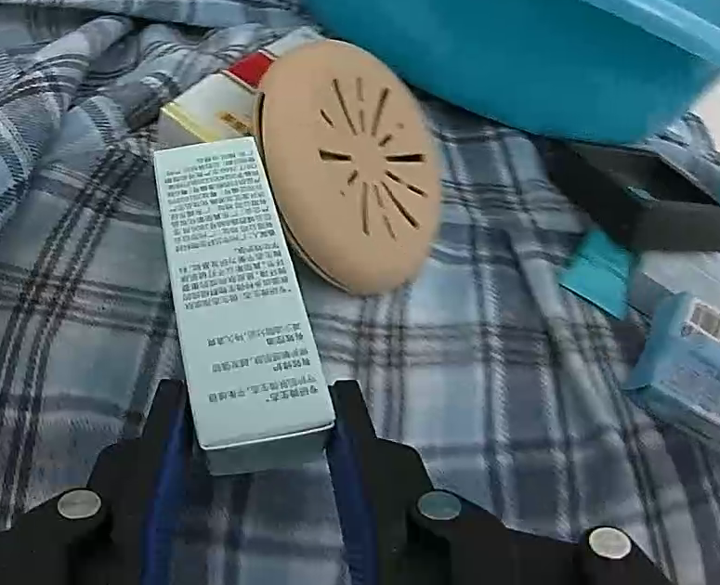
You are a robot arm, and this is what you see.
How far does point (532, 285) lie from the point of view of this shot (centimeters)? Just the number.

20.7

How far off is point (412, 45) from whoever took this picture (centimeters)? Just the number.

22.9

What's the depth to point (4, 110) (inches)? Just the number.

5.6

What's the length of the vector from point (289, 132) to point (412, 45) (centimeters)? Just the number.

10.4

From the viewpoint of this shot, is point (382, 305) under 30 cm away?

Yes

